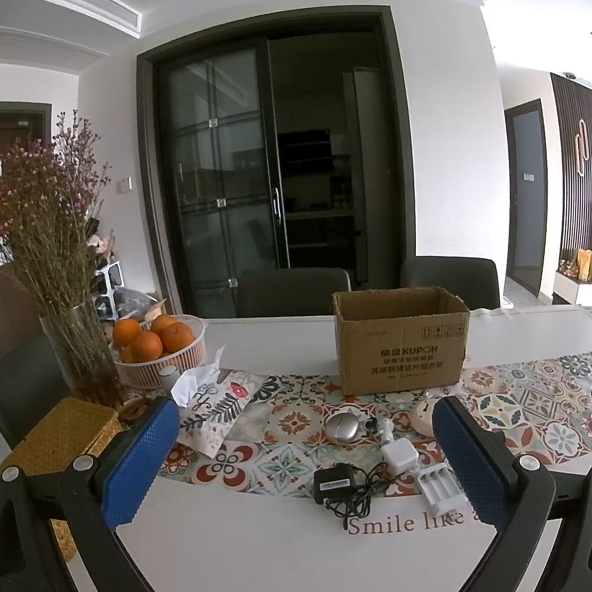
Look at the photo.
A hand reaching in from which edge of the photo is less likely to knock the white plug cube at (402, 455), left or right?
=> Left
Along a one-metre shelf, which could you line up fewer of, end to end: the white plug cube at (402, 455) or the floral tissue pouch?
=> The floral tissue pouch
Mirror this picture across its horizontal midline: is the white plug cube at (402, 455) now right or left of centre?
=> Right
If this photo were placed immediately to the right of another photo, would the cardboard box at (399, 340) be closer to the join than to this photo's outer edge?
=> No
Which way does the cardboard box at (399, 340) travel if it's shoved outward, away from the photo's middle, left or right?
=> Right
